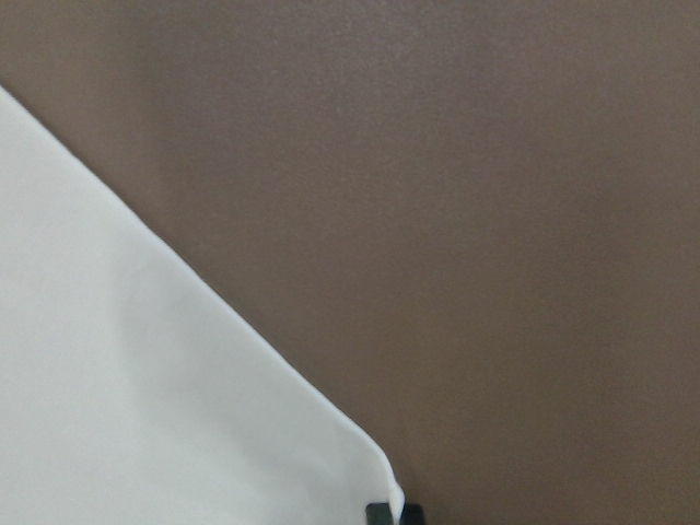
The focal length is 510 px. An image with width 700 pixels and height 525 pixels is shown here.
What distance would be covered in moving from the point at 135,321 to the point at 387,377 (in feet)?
0.263

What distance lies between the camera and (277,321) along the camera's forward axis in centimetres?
15.6

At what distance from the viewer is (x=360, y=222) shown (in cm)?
15.3

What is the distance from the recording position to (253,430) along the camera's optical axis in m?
0.156

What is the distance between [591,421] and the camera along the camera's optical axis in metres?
0.151

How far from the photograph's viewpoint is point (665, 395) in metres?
0.150

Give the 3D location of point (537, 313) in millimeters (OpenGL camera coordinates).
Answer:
(56, -16, -151)

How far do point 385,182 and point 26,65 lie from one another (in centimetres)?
11.8

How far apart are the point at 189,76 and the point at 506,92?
0.096 m

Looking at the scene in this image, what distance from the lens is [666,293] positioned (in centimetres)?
14.9

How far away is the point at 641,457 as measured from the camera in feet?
0.493

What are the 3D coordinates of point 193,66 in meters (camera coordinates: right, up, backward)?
(-0.048, 0.059, -0.154)

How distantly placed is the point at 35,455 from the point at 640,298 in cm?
19.3

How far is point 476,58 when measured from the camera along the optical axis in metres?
0.149

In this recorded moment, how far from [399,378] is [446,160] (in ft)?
0.222

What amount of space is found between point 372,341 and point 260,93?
0.083m

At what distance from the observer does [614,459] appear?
5.94 inches

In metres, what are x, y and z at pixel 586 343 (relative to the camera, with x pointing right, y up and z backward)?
(0.070, -0.025, -0.151)
